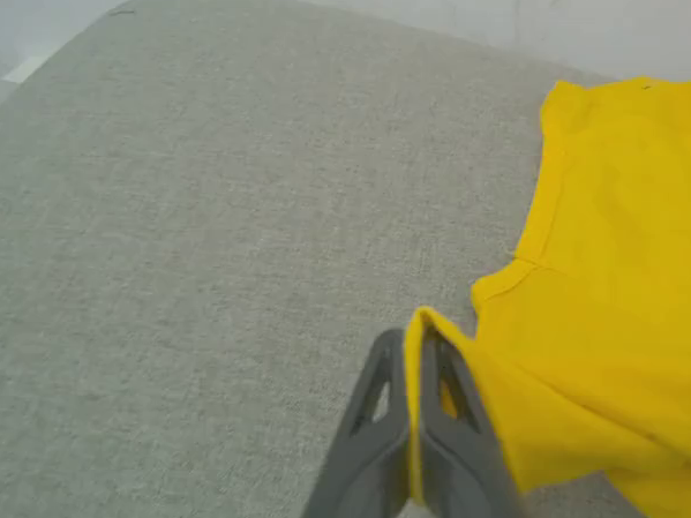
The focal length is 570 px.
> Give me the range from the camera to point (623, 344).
8.1 inches
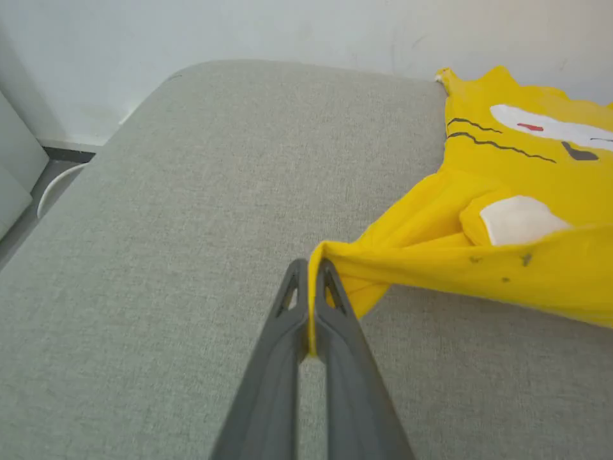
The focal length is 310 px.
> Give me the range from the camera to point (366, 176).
9.7 inches
